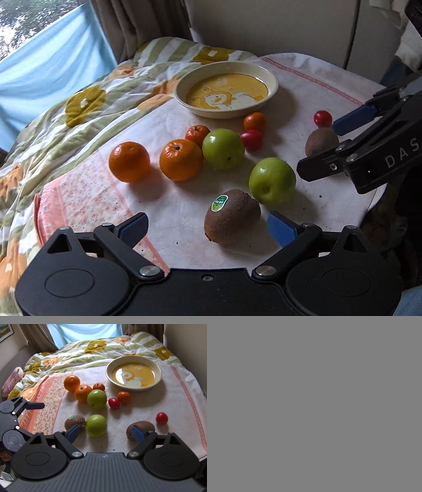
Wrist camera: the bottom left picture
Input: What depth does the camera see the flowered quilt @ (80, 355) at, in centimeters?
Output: 91.4 centimeters
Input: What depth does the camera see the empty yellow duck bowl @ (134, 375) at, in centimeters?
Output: 32.8 centimeters
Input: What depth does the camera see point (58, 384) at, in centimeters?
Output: 40.1 centimeters
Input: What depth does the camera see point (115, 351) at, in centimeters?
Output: 77.7 centimeters
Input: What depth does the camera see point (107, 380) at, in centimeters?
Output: 34.8 centimeters
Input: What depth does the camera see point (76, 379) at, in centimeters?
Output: 32.5 centimeters
